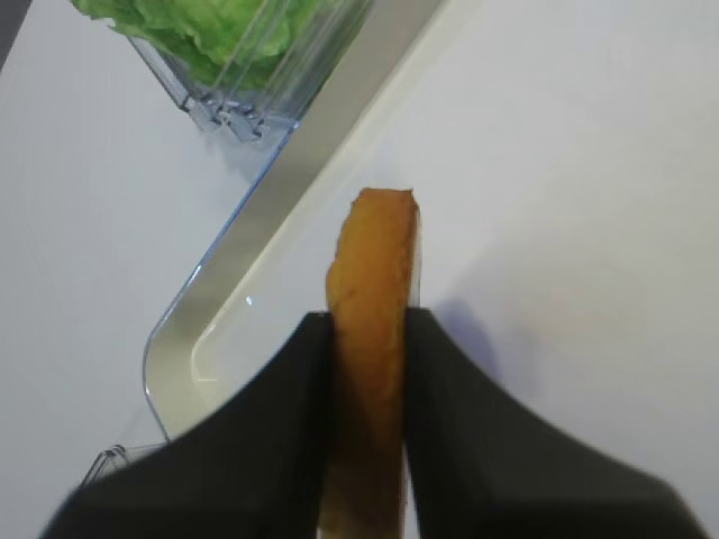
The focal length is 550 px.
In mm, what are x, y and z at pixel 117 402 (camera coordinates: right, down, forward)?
(-158, 103, 361)

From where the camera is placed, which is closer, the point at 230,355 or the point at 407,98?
the point at 407,98

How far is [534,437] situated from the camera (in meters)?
0.068

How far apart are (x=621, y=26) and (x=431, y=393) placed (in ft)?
0.596

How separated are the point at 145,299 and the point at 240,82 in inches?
7.37

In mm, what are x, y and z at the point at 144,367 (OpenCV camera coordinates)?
(-120, 69, 307)

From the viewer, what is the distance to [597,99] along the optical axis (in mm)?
208

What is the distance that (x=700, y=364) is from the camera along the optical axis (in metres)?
0.184

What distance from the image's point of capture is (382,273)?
0.114m

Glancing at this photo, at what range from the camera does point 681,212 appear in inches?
7.50

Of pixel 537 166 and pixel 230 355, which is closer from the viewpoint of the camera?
pixel 537 166

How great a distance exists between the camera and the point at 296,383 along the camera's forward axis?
0.085m

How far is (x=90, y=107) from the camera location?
40.5 cm

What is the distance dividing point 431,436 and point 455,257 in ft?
0.518

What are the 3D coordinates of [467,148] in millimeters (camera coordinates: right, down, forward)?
(46, -41, 235)

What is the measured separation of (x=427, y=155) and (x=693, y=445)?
0.147 meters

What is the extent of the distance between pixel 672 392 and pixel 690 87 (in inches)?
4.13

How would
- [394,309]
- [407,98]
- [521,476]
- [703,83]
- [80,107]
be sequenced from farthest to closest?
1. [80,107]
2. [407,98]
3. [703,83]
4. [394,309]
5. [521,476]

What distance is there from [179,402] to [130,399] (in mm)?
64

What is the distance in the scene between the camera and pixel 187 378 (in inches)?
12.44

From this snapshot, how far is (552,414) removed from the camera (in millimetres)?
209

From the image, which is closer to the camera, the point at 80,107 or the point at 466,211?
the point at 466,211

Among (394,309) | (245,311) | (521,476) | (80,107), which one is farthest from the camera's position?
(80,107)
